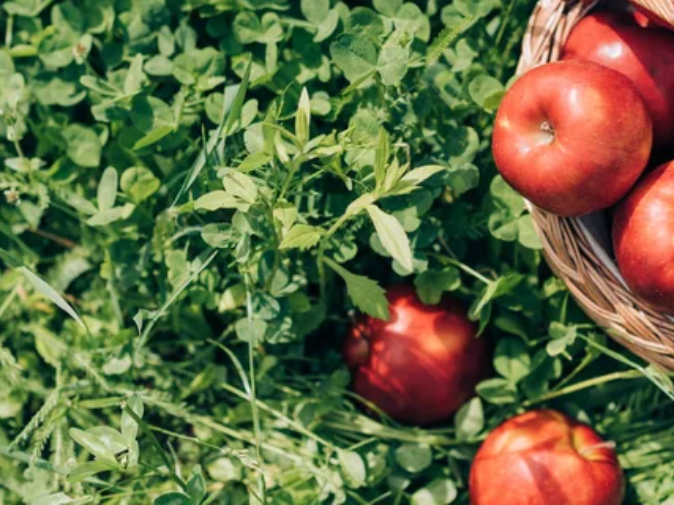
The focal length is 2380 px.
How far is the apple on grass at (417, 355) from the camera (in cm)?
120.9
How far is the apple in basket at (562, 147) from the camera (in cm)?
109.9
